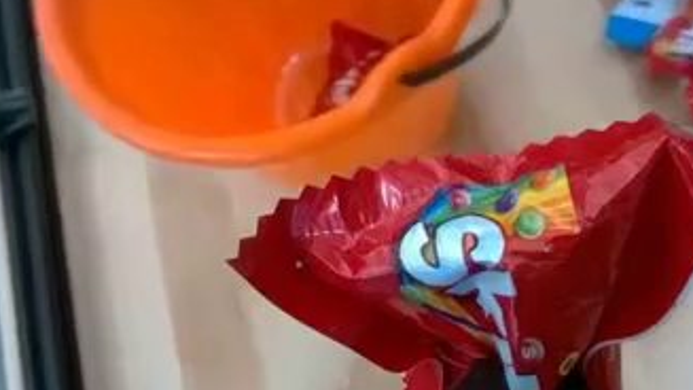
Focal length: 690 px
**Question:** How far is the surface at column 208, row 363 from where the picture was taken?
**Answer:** roughly 14.0 inches

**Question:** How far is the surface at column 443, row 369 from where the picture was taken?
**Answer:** roughly 4.1 inches

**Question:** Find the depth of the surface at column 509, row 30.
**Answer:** roughly 14.6 inches

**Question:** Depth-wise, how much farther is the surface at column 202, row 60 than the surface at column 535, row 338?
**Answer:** roughly 10.5 inches

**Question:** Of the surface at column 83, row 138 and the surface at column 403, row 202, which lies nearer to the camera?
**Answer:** the surface at column 403, row 202

